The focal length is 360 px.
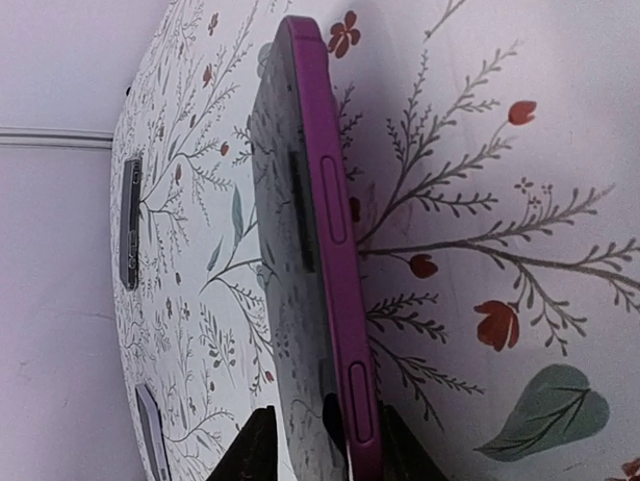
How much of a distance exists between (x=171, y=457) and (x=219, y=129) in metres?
0.35

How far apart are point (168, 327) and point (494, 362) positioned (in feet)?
0.85

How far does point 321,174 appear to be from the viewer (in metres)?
0.07

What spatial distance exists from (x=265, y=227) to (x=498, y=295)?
80 millimetres

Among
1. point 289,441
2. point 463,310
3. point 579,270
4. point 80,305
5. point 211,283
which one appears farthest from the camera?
point 80,305

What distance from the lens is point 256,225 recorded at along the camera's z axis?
0.15 m

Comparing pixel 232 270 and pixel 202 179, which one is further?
pixel 202 179

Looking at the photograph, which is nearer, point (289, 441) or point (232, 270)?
point (289, 441)

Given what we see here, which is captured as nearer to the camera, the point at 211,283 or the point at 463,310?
the point at 463,310

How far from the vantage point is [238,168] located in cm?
16.2

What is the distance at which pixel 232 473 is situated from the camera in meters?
0.06

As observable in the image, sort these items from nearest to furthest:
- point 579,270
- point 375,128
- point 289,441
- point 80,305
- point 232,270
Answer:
point 579,270 < point 375,128 < point 289,441 < point 232,270 < point 80,305

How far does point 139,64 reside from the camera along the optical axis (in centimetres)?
43.6

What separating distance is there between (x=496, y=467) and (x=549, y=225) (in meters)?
0.06

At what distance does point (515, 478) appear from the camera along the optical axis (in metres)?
0.06

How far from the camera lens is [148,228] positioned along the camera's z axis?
31.3 cm

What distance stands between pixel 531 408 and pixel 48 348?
2.421ft

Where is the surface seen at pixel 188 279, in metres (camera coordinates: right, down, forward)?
(-0.085, 0.025, 0.219)

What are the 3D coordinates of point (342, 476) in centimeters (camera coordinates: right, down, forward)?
(0.5, 5.3, 6.8)

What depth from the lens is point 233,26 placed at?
0.17 m

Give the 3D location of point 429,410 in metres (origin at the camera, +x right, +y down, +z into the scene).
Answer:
(0.029, 0.045, 0.084)

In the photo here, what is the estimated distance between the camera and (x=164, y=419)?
1.023 feet

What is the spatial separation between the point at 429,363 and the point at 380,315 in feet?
0.07
